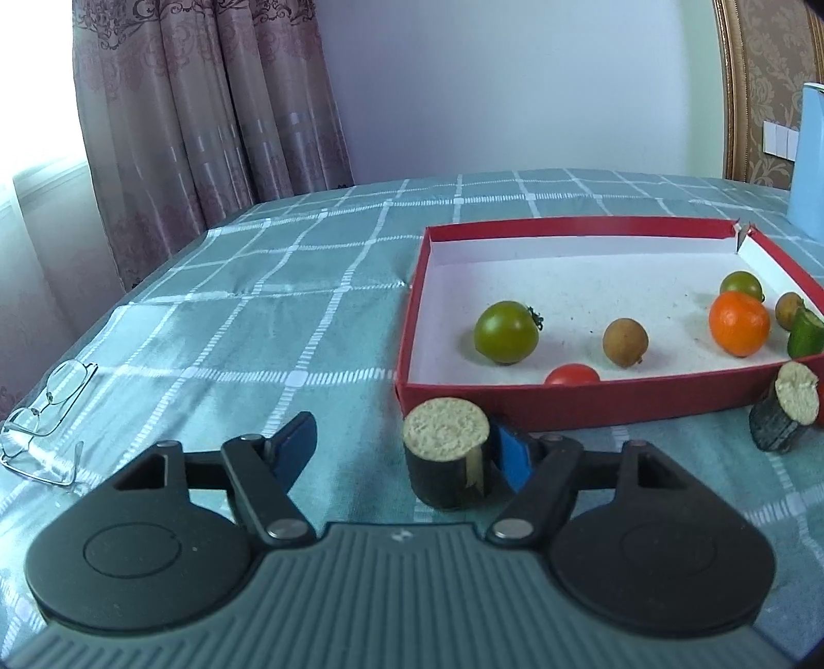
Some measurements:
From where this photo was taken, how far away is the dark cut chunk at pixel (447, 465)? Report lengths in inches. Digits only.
5.1

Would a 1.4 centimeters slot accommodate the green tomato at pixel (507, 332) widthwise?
No

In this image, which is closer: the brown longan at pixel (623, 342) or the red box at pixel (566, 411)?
red box

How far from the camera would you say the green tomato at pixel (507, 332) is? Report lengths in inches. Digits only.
7.6

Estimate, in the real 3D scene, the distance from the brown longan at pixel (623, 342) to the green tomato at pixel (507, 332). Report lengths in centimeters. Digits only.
6.4

